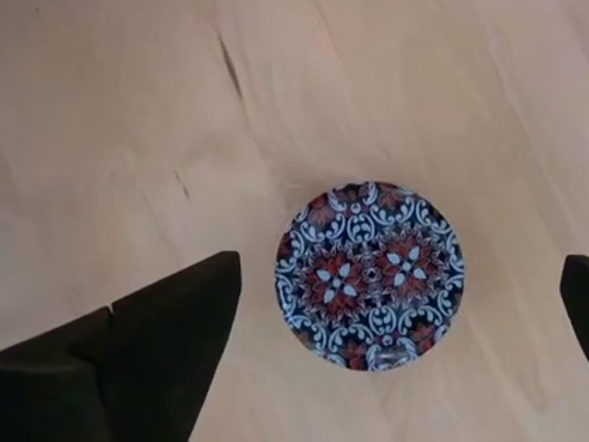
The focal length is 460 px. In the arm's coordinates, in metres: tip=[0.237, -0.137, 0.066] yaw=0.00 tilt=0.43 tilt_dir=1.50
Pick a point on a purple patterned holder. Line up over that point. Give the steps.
Purple patterned holder: at (370, 268)
Spot straight below the gripper: (385, 262)
Error right in the picture ≈ -0.005 m
Error up in the picture ≈ -0.001 m
Picture right, in the arm's axes = (cos(yaw), sin(yaw)) = (cos(0.00), sin(0.00)) = (1.000, 0.000)
Picture up, in the arm's axes = (-sin(yaw), cos(yaw)) = (0.000, 1.000)
Move = error right · picture right + error up · picture up = -0.005 · (1.000, 0.000) + (-0.001) · (0.000, 1.000) = (-0.005, -0.001) m
New position = tip + move = (0.237, -0.137) + (-0.005, -0.001) = (0.232, -0.138) m
Distance to move = √((-0.005)² + (-0.001)²) = 0.005 m
Lined up already (within 0.02 m)? 0.005 < 0.02, so yes
